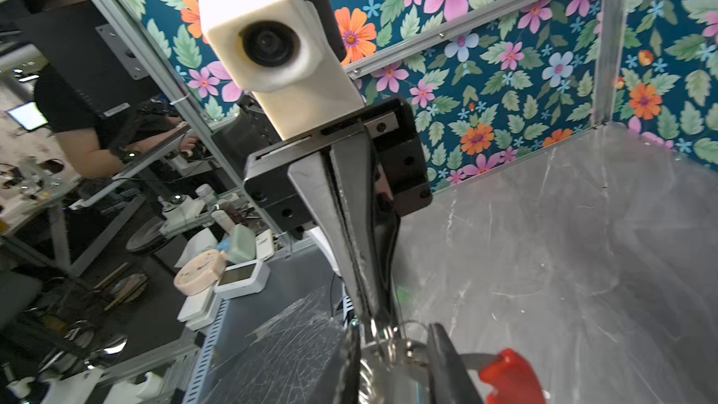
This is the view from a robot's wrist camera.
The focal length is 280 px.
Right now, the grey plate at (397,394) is 0.029 m from the gripper tips.
